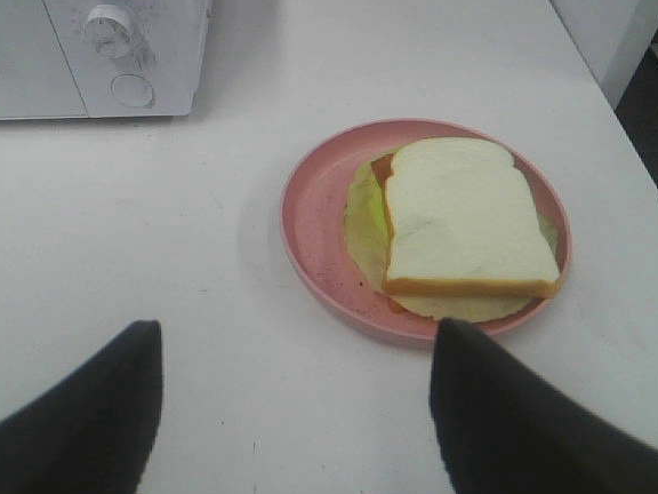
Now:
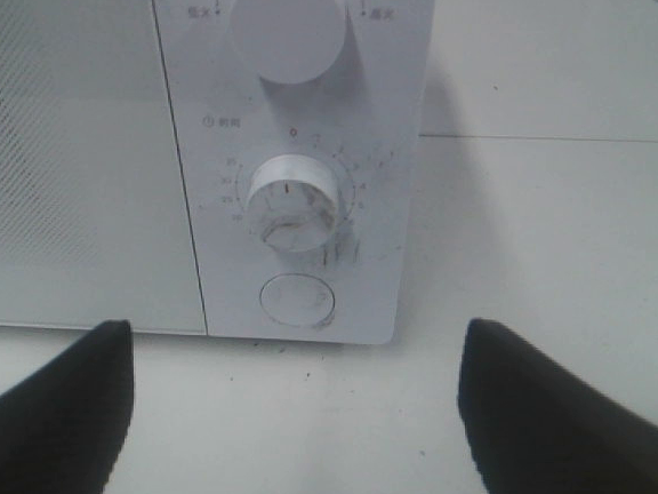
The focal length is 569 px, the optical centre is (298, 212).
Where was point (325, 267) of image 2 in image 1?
[140, 68]
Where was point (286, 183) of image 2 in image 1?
[99, 19]
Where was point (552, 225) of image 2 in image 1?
[316, 47]
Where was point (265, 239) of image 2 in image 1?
[98, 52]
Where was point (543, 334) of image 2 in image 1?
[286, 107]
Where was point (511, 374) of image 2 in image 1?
on the gripper
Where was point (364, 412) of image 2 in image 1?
[178, 149]
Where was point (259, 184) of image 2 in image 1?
[87, 21]
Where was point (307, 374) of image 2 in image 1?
[149, 135]
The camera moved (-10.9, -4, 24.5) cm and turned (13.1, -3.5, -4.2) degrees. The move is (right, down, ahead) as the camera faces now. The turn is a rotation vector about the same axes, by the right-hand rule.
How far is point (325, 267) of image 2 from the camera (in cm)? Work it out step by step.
Match in image 1: (140, 68)
Lens distortion: small
Without the rotation = (140, 68) rotated by (-13.1, 3.5, 4.2) degrees = (187, 193)
Parallax in x = 187 - 325 = -138 px
Pixels from centre = 187 - 298 = -111 px
Depth = (focal length * move right - pixels from centre * move ahead) / parallax = (569 * (-10.9) - (-111) * 24.5) / (-138) = (-6202.1 - (-2719.5)) / (-138) = -3482.6 / (-138) = 25.2 cm
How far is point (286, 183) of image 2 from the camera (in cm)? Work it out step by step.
Match in image 1: (99, 19)
Lens distortion: small
Without the rotation = (99, 19) rotated by (-13.1, 3.5, 4.2) degrees = (155, 146)
Parallax in x = 155 - 286 = -131 px
Pixels from centre = 155 - 298 = -143 px
Depth = (focal length * move right - pixels from centre * move ahead) / parallax = (569 * (-10.9) - (-143) * 24.5) / (-131) = (-6202.1 - (-3503.5)) / (-131) = -2698.6 / (-131) = 20.6 cm
